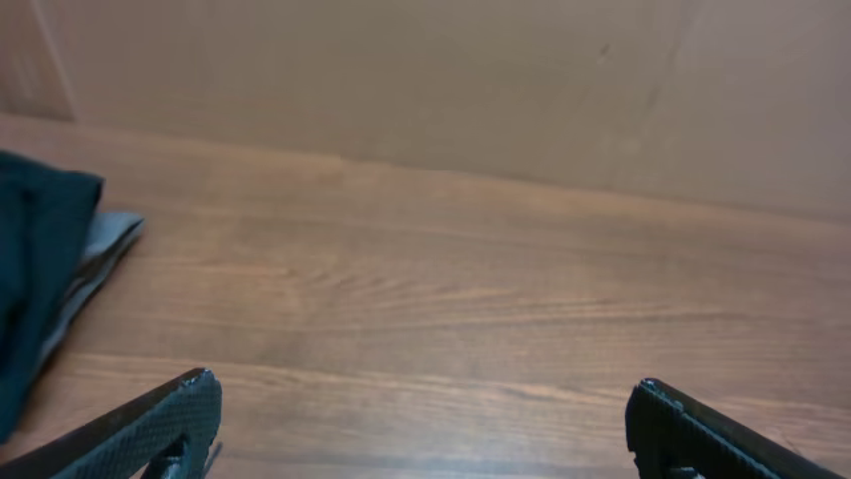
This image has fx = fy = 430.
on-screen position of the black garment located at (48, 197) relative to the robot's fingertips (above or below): Above.
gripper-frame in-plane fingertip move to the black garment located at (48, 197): 12.5 in to the left; 2.1 in down.
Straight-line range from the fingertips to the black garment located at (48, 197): 16.5 in.
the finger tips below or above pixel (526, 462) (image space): Above.
